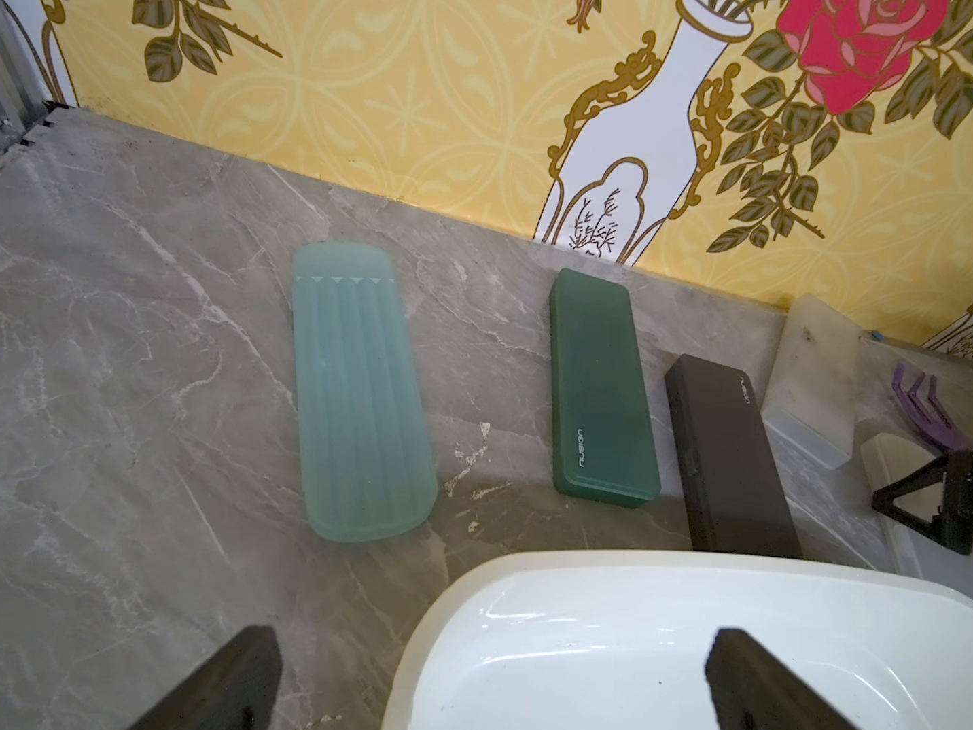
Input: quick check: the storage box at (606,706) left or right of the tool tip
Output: Right.
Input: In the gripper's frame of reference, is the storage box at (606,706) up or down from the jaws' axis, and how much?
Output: Down 0.161 meters.
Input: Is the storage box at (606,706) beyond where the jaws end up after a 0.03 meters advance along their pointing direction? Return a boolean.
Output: True
